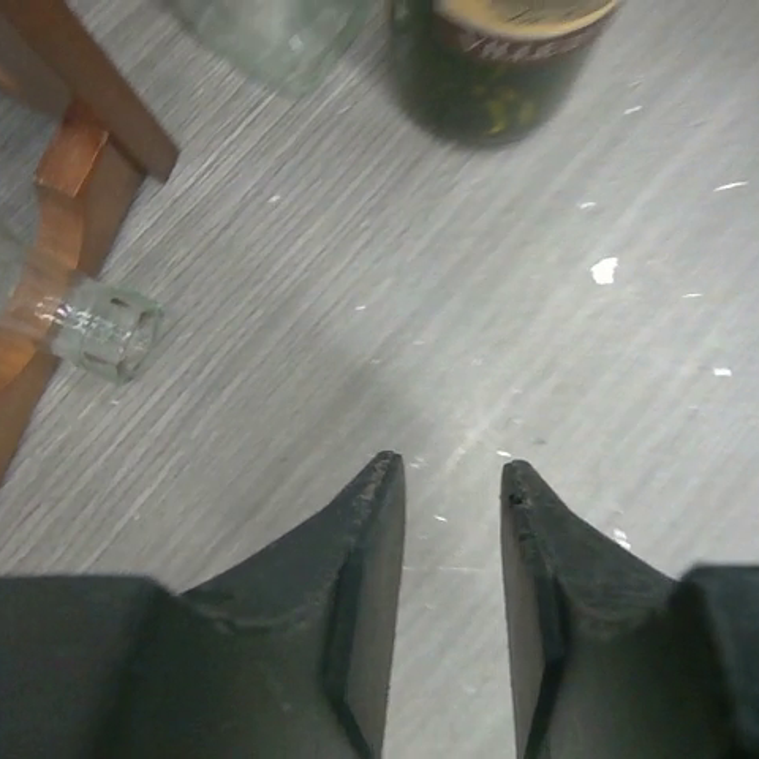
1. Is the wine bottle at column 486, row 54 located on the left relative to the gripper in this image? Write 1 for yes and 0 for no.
0
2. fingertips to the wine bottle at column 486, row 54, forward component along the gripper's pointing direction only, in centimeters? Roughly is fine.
12 centimeters along the approach axis.
